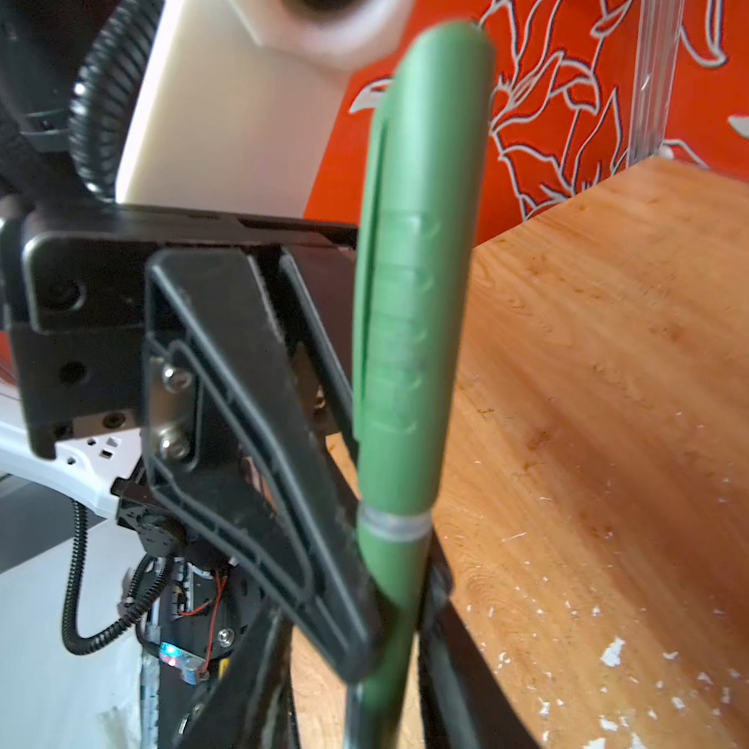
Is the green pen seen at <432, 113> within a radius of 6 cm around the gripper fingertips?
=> No.
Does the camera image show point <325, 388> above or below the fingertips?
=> Above.
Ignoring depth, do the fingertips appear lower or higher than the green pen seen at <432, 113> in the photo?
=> Lower.
